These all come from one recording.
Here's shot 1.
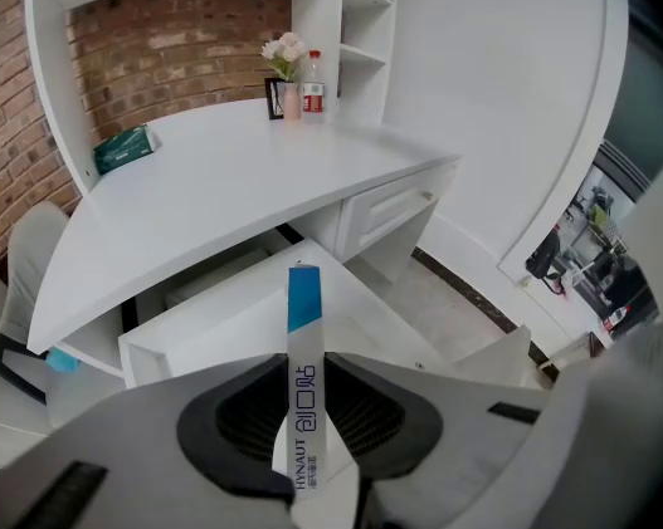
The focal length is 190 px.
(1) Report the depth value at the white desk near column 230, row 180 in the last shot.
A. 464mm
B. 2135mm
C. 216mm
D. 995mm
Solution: C
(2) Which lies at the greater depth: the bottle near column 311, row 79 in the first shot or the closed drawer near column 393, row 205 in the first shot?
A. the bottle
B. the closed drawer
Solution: A
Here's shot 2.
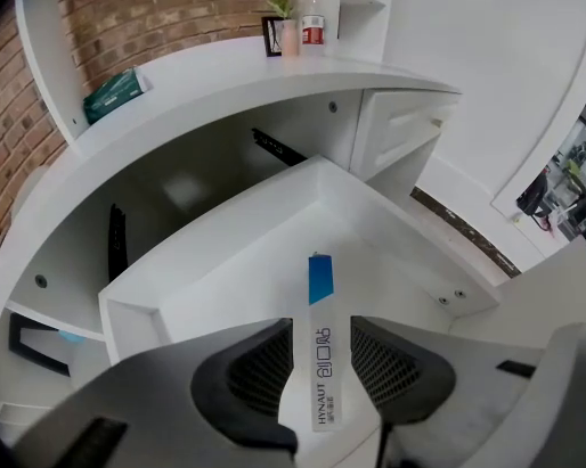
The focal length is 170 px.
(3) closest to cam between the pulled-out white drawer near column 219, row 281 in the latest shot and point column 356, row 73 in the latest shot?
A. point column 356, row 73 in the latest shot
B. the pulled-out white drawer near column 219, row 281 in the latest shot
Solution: A
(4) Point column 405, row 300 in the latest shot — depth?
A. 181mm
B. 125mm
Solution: A
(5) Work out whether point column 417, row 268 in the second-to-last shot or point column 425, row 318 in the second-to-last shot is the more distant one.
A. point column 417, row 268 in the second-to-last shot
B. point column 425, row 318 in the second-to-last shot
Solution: A
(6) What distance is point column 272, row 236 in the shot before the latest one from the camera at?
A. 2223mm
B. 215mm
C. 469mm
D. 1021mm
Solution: C
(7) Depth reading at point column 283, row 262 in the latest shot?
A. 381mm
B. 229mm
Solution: B
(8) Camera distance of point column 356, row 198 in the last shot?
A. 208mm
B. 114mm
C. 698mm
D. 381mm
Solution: A
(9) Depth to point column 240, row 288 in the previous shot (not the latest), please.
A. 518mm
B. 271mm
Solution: B
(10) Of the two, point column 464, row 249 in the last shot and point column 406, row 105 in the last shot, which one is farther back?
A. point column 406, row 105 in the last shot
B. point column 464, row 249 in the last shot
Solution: B
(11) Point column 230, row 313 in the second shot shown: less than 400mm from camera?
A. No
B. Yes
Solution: B
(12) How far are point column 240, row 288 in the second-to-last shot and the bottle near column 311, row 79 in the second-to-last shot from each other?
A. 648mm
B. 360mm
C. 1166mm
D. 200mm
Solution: A
